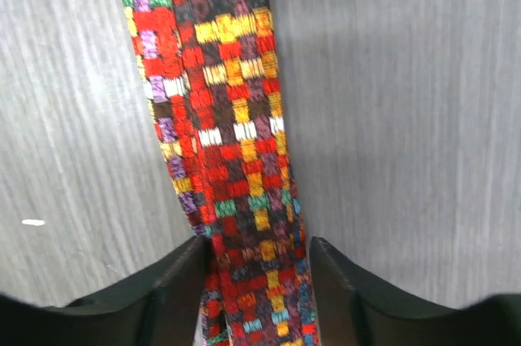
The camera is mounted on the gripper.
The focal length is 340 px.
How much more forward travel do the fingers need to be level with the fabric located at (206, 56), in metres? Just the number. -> 0.037
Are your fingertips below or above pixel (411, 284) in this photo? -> above
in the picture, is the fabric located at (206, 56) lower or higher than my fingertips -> higher
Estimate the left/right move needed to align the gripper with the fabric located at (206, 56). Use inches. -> left: 0.7
